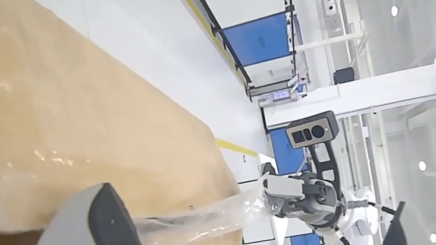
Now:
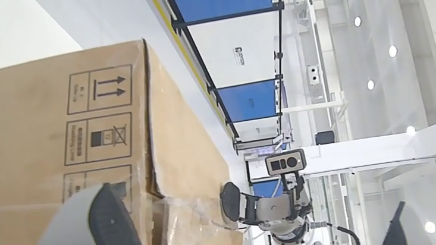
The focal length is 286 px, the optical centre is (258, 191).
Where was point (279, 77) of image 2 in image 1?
[290, 8]
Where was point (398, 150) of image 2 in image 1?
[425, 84]
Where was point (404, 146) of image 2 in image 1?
[432, 79]
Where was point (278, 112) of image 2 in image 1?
[291, 51]
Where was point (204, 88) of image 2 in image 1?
[209, 30]
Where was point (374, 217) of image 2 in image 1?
[397, 159]
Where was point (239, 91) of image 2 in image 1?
[247, 30]
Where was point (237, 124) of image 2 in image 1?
[248, 68]
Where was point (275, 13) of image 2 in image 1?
out of view
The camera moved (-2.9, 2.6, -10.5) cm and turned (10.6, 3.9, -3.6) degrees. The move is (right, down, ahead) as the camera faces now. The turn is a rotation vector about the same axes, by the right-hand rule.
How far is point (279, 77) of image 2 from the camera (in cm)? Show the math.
In image 1: (290, 8)
Lens distortion: small
With the camera's turn undone = (290, 8) rotated by (-10.6, -3.9, 3.6) degrees = (277, 78)
Shift in x = 277 − 279 = -2 px, too small to triangulate
Estimated depth ≈ 380.5 cm
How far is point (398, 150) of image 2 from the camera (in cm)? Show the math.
In image 1: (425, 84)
Lens distortion: small
With the camera's turn undone = (425, 84) rotated by (-10.6, -3.9, 3.6) degrees = (397, 153)
Shift in y = 153 − 150 = 3 px, too small to triangulate
Estimated depth ≈ 514.7 cm
